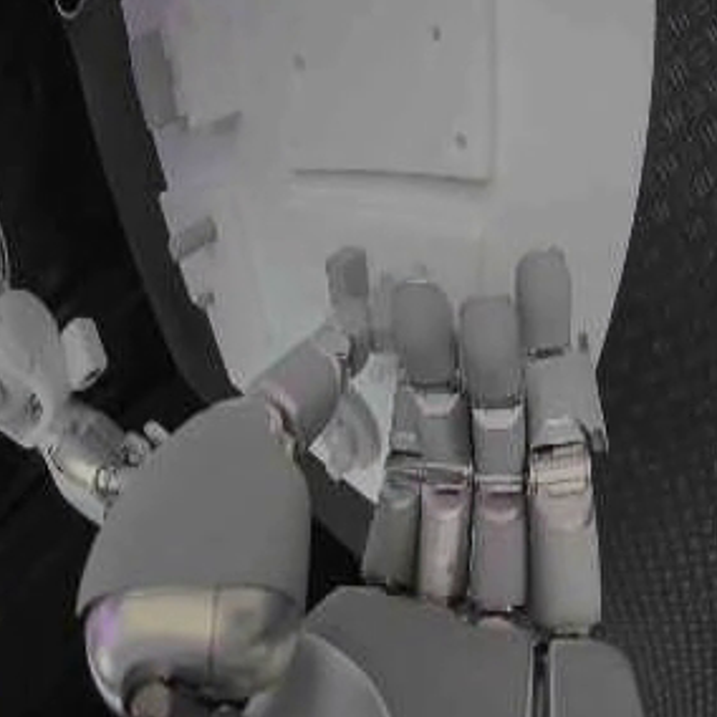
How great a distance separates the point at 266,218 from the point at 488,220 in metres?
0.147

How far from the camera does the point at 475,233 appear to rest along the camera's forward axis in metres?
0.122

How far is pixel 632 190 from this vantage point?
8.3 centimetres

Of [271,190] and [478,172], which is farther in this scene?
[271,190]

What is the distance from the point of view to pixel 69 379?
0.852 ft

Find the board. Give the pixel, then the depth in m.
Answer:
(397, 16), 0.099 m

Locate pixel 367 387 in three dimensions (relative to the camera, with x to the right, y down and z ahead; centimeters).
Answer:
(0.6, 1.5, 22.1)

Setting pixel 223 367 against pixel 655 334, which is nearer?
pixel 655 334

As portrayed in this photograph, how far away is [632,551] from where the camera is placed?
5.77 inches

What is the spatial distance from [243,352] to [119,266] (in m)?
0.889

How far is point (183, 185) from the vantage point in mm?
283

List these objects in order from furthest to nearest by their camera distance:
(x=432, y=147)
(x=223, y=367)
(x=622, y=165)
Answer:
(x=223, y=367), (x=432, y=147), (x=622, y=165)

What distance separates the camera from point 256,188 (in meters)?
0.208

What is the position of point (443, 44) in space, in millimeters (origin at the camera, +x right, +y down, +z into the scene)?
(28, -82, 94)

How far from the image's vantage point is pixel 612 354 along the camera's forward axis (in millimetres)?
120

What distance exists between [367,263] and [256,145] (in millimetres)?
96

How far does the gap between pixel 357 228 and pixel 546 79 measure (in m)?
0.099

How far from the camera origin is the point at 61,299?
31.14 inches
